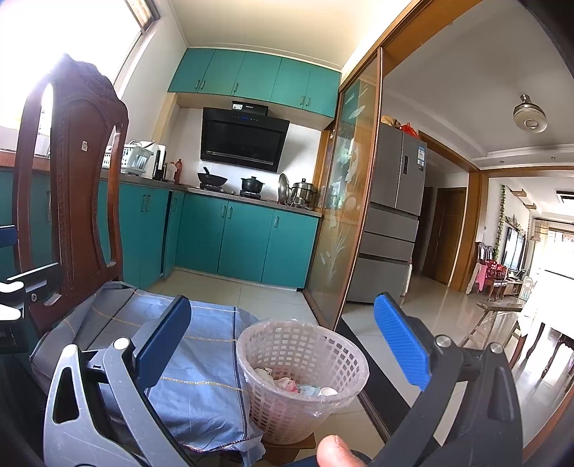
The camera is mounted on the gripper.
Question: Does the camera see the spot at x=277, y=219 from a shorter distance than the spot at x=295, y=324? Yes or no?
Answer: no

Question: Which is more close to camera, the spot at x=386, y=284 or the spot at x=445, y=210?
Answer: the spot at x=386, y=284

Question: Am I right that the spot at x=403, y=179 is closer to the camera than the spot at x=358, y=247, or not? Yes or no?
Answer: no

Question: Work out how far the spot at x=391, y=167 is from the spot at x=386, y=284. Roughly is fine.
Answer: around 4 ft

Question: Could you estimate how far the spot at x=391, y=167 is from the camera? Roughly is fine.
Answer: around 6 ft

